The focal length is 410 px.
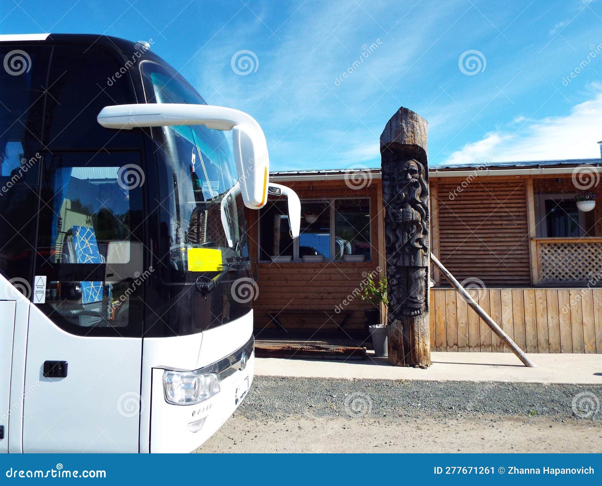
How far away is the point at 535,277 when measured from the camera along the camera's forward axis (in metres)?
8.20

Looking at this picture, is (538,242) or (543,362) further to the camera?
(538,242)

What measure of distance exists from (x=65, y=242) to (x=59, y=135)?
68cm

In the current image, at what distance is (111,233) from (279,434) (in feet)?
8.39

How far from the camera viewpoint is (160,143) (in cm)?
253

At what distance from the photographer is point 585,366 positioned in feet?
19.5

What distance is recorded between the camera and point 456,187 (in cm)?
939

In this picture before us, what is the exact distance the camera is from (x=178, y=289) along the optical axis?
243cm

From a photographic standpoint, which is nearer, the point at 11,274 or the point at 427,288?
the point at 11,274

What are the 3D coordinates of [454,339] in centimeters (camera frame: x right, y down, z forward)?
(259, 163, 686)

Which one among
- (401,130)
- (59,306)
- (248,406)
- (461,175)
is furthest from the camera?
(461,175)

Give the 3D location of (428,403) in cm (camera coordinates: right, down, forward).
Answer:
(146, 184, 464)

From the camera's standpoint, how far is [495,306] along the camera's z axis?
6873 millimetres

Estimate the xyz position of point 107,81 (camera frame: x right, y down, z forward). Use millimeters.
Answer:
(-1234, -1034, 2602)

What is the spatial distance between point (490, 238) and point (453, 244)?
826mm

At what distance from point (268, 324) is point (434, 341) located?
12.1 ft

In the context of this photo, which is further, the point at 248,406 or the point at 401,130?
the point at 401,130

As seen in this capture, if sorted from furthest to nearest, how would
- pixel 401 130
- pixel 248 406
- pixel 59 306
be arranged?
pixel 401 130 → pixel 248 406 → pixel 59 306

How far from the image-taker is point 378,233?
8606 millimetres

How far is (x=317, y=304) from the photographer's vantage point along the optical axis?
8.98m

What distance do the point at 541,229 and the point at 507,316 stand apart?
474 centimetres

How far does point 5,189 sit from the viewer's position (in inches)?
101

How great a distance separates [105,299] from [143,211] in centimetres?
58
